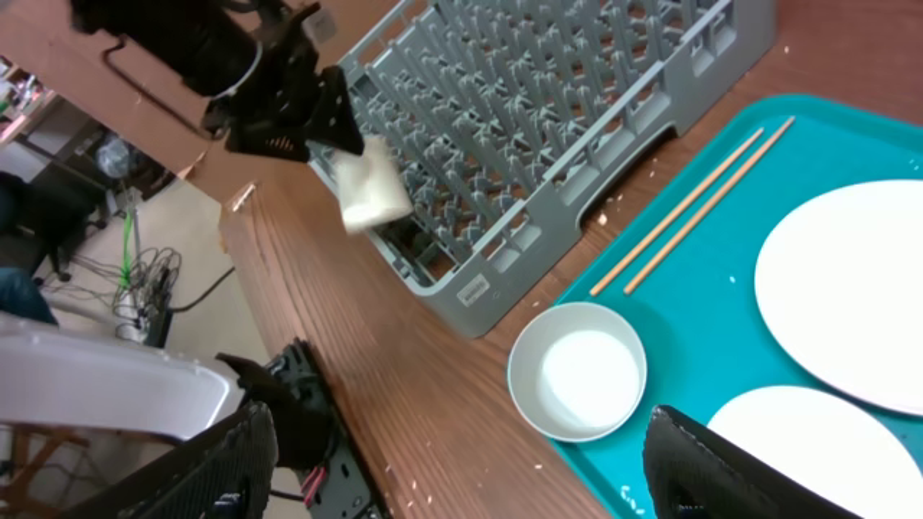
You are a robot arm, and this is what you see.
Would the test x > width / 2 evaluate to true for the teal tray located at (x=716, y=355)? yes
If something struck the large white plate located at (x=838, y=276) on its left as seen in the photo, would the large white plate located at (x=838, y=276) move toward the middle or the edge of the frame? the edge
